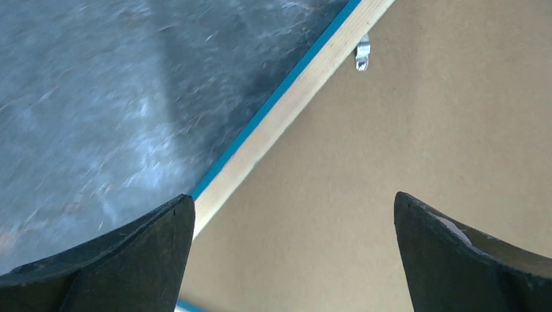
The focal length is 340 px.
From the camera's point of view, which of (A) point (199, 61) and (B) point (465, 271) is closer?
(B) point (465, 271)

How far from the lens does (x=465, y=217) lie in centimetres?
25.2

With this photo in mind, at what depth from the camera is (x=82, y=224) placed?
0.22 metres

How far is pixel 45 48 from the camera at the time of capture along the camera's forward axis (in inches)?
7.14

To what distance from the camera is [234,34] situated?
193 millimetres

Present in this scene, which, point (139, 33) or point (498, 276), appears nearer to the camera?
point (498, 276)

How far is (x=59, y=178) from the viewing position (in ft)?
0.67

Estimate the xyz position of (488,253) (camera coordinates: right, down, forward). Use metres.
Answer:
(0.050, 0.023, 0.078)

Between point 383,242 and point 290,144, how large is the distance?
0.10 metres

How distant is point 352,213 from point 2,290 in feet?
0.68

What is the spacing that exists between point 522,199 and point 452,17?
0.519ft

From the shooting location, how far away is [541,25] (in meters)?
0.22

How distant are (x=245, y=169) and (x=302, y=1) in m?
0.10

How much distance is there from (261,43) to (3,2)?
0.12 m

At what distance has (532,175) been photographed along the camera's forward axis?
10.08 inches

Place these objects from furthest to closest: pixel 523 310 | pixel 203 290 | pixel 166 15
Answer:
pixel 203 290 > pixel 166 15 > pixel 523 310

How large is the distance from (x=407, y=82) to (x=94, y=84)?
18.2 centimetres

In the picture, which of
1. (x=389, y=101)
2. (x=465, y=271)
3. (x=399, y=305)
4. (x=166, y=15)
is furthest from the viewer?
(x=399, y=305)

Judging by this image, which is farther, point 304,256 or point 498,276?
point 304,256

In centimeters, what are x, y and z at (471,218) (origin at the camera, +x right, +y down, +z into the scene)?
(15.0, 4.8, 25.3)

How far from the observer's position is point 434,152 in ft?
0.76

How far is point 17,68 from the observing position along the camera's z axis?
0.18m

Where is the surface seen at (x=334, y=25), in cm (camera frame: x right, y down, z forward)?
(3.4, -7.5, 19.6)
